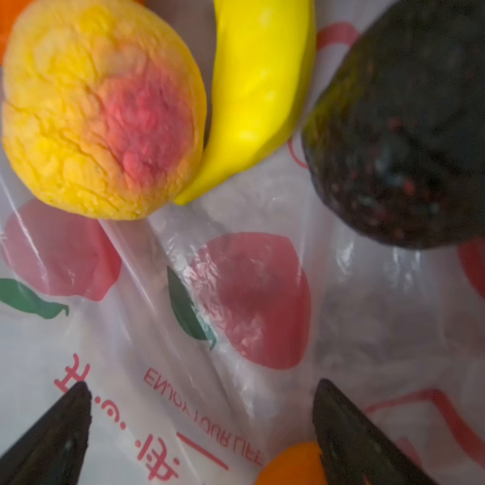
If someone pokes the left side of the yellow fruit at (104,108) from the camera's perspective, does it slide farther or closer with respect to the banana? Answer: Closer
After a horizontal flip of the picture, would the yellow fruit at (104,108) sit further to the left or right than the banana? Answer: Right
